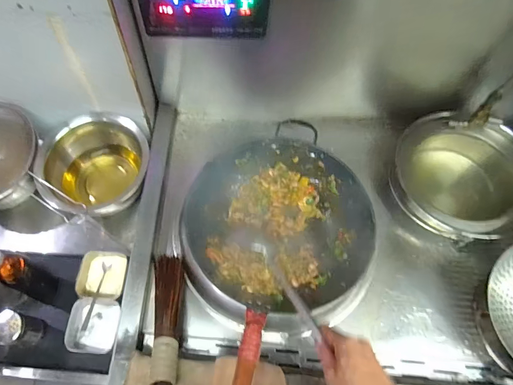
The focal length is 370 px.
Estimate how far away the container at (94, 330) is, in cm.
79.9
